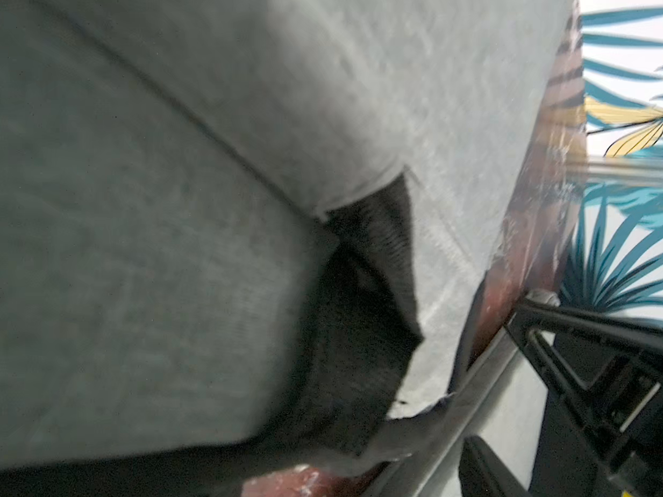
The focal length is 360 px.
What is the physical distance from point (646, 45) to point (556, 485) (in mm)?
534

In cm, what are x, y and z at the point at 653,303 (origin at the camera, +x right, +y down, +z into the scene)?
(55.4, 8.9, 59.0)

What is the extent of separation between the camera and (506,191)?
0.561 feet

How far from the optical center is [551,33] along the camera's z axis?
0.166m

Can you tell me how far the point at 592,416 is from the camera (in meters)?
0.179

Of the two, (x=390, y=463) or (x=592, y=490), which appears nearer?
(x=390, y=463)

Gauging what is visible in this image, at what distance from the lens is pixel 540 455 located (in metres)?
0.484

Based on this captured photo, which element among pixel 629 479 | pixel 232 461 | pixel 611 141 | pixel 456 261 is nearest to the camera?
pixel 232 461

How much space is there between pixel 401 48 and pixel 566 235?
0.628 metres

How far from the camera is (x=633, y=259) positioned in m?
0.621

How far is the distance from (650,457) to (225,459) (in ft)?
0.660

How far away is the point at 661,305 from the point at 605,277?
0.293 feet

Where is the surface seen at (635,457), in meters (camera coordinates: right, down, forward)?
(0.143, 0.092, 0.162)

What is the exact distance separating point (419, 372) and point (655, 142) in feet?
2.303

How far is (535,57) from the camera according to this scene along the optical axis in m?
0.155

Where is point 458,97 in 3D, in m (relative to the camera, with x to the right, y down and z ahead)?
(0.037, -0.041, 0.102)

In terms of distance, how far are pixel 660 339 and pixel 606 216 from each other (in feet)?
2.027

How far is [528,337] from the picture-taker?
20.4 cm

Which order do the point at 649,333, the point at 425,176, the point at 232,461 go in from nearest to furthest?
the point at 232,461, the point at 425,176, the point at 649,333

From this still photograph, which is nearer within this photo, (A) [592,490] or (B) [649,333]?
(B) [649,333]

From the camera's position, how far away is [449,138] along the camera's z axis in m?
0.104

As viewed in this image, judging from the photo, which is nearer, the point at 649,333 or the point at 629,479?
the point at 629,479

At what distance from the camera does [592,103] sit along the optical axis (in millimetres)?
540
